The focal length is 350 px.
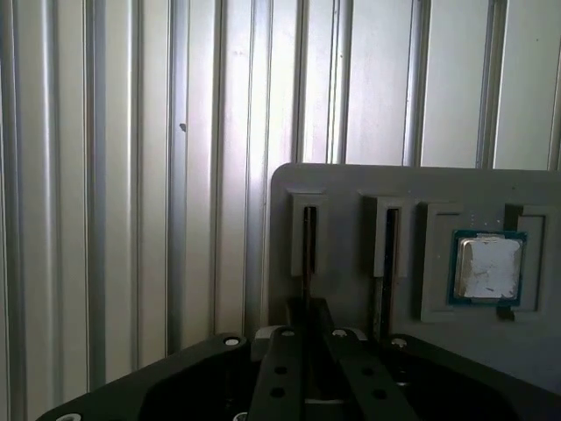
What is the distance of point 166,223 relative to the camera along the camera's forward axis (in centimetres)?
17.4

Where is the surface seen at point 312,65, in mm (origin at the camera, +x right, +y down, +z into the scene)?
(15, -74, 170)

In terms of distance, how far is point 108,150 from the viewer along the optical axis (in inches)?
6.67

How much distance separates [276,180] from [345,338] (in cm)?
8.0

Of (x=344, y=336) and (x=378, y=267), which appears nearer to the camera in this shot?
(x=344, y=336)

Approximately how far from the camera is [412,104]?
174 mm

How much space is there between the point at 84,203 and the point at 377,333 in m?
0.157

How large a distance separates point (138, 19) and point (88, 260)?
0.395 ft

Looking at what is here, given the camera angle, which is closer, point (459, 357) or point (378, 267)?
point (459, 357)

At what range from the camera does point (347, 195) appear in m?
0.167

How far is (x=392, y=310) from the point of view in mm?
157

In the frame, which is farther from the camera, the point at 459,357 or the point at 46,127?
the point at 46,127

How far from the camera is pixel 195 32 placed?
0.547ft

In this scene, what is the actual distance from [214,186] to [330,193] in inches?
2.27

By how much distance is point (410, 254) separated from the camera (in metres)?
0.170

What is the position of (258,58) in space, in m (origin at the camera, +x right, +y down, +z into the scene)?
(-0.011, -0.077, 0.169)

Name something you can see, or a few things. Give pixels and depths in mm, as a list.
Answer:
- processor chip [488,267]: 162 mm
- ram [307,254]: 160 mm
- grey holder [351,184]: 167 mm

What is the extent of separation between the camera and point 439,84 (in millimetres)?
174
